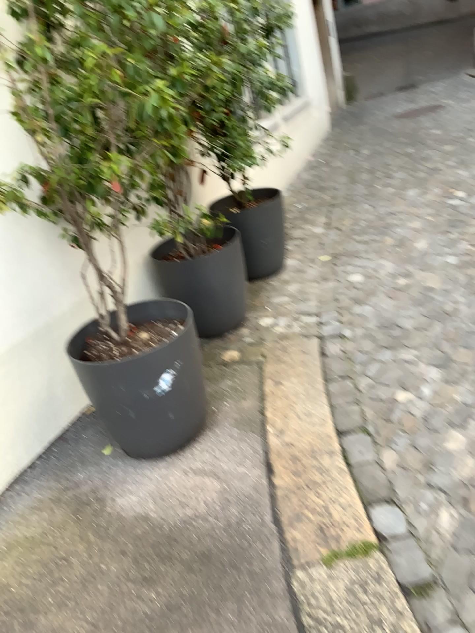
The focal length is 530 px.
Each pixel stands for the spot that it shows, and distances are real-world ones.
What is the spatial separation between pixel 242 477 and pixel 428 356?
1.06 metres

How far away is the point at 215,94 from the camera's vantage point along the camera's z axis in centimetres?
245

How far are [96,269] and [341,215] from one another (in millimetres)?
2993

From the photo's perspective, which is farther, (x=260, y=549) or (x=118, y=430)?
(x=118, y=430)

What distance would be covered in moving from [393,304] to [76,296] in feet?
5.70

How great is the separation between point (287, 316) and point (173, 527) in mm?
1578

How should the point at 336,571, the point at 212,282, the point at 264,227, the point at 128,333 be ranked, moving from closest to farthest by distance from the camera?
1. the point at 336,571
2. the point at 128,333
3. the point at 212,282
4. the point at 264,227

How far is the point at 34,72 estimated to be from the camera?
218 cm

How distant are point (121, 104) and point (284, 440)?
146 cm

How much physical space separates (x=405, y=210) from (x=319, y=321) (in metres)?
1.84

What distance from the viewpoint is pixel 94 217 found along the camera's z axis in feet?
6.92

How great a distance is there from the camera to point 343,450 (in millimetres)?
2082

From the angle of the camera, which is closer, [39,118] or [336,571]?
[336,571]

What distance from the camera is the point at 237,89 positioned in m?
2.98

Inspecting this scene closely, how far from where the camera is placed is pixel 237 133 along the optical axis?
2771 millimetres

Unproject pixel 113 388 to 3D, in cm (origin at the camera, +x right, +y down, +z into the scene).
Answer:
(-48, 28, 204)

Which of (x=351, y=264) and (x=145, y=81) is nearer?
(x=145, y=81)

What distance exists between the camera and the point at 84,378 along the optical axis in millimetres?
2061

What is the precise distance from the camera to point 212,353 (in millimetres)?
2924

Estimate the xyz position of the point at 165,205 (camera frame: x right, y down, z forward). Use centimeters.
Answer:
(-37, -56, 270)

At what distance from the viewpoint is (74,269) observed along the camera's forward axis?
2.72 metres

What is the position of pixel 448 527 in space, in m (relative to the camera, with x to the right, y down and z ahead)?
(0.66, 0.67, 1.67)

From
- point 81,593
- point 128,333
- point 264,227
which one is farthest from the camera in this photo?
point 264,227
